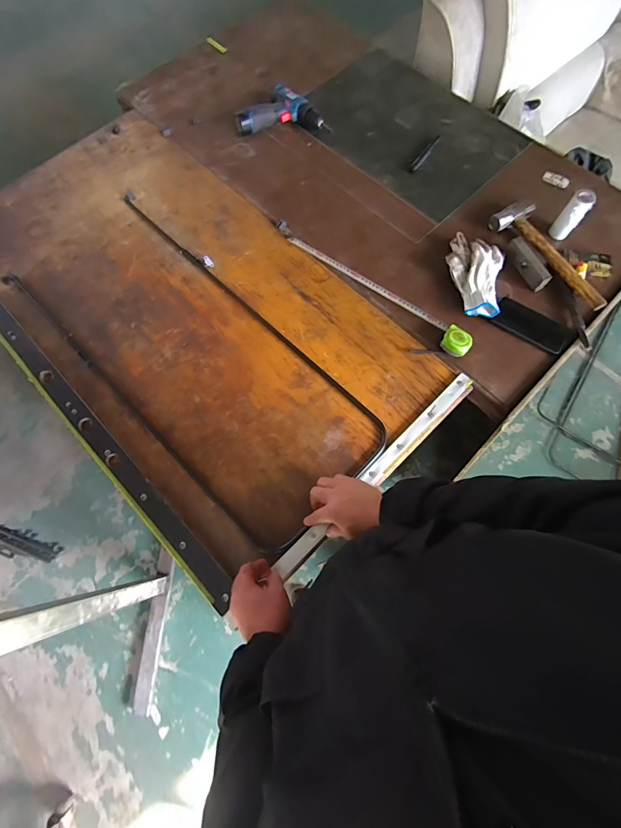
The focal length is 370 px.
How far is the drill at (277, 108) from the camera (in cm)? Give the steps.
Edge pixels: (235, 121), (322, 116)
Physical size: about 23.3 cm
Size in pixels = sqrt((322 - 235)^2 + (121 - 116)^2) = 87 px
Depth = focal length * physical size / size in pixels = 370 * 23.3 / 87 = 99.1 cm
